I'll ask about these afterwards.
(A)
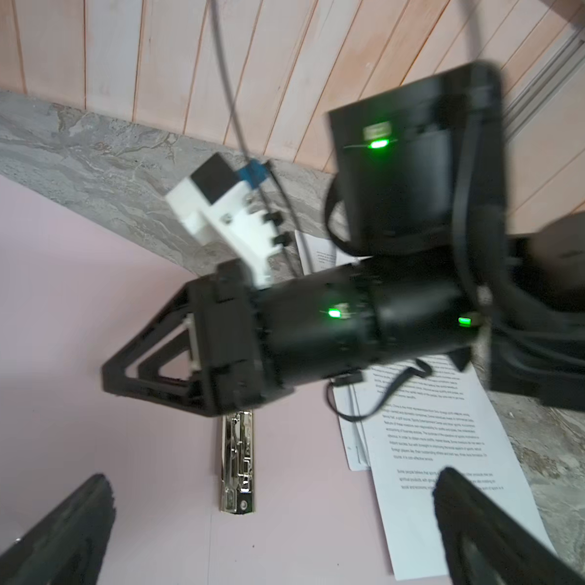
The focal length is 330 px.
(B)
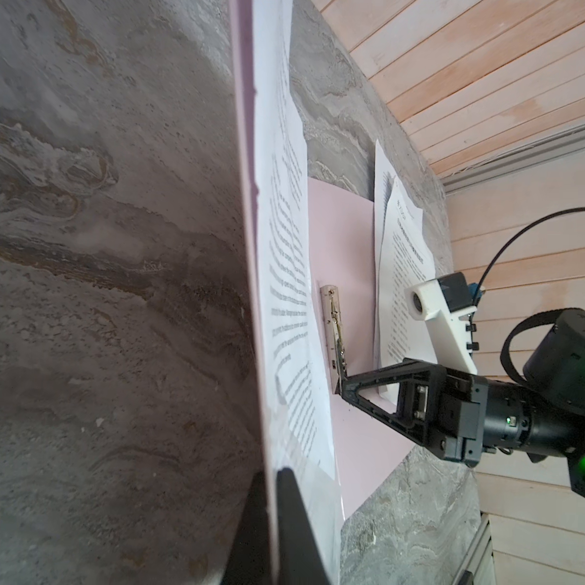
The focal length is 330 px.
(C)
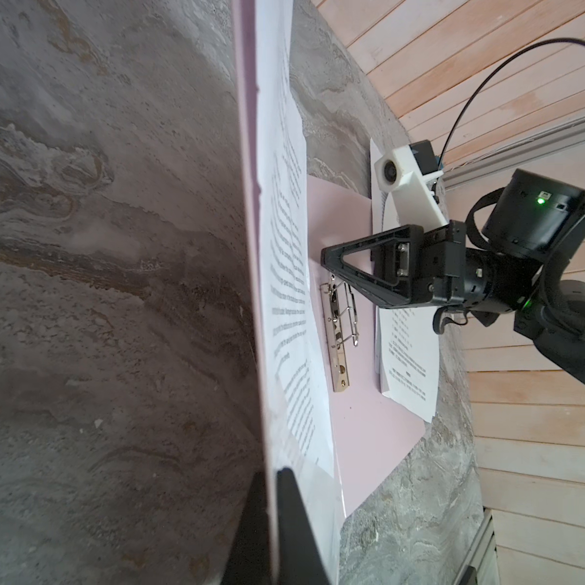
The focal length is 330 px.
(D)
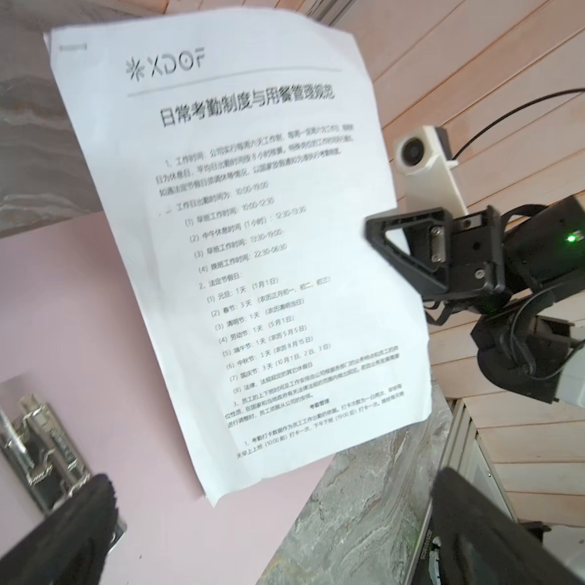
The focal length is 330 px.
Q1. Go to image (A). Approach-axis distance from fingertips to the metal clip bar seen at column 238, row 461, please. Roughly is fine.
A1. 122 millimetres

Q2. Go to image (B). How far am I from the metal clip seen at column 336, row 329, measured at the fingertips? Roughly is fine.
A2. 244 millimetres

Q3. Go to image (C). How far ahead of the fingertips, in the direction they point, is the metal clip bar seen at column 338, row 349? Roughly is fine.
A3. 207 millimetres

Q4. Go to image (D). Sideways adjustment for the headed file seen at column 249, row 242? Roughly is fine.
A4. left 13 millimetres

